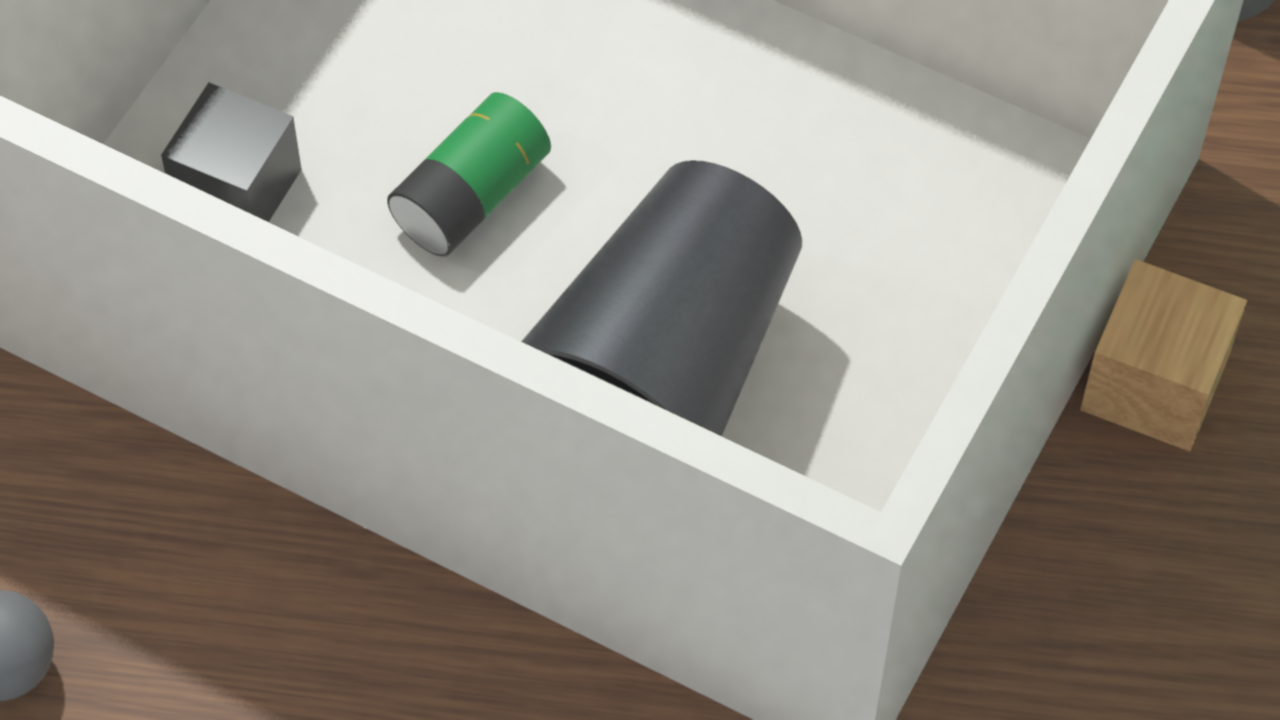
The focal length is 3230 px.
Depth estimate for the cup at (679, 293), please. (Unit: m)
~1.16 meters
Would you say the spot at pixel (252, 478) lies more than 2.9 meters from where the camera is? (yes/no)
no
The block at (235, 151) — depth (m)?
~1.24 meters
